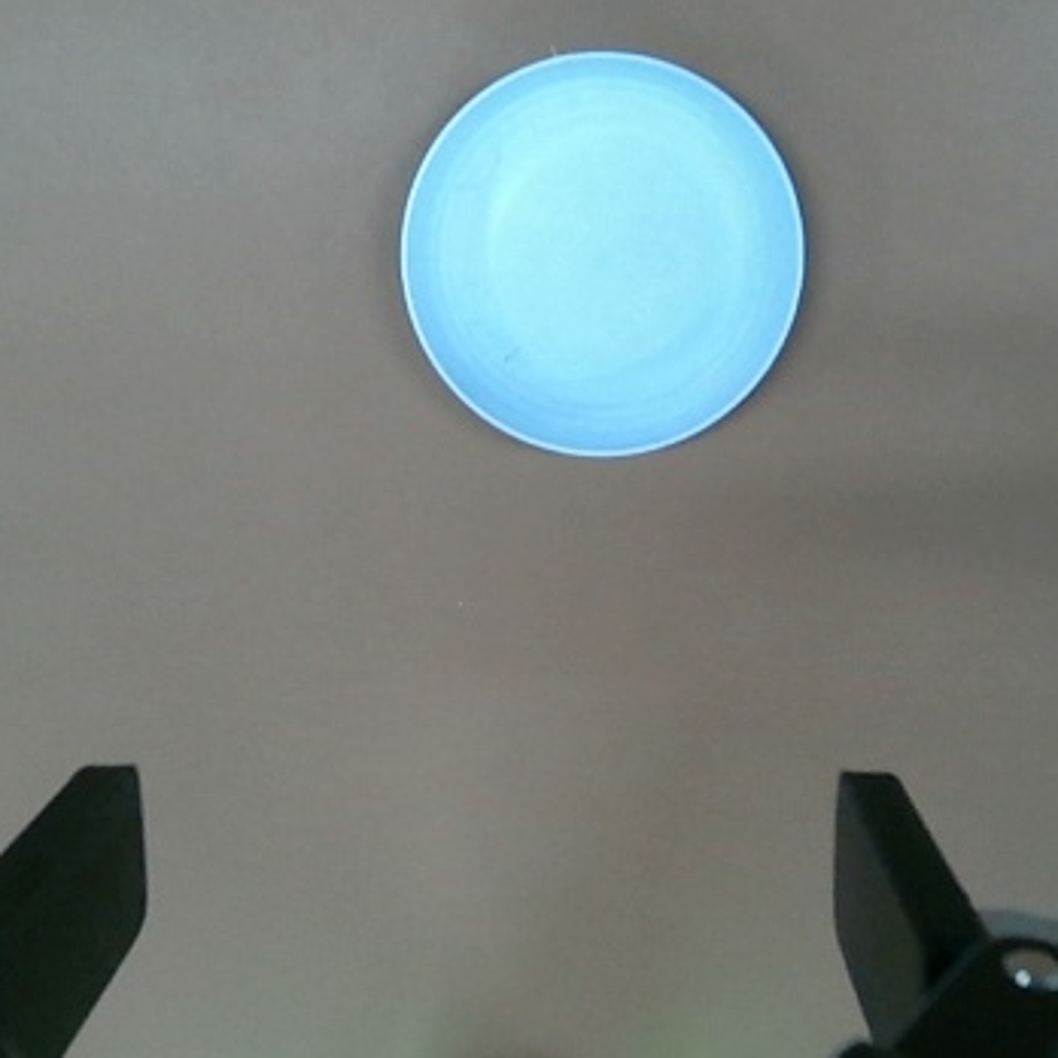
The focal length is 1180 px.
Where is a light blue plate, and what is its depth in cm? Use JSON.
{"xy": [603, 223], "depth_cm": 59.7}
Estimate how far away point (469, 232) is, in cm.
59.9
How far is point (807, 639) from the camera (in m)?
0.64
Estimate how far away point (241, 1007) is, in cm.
69.7
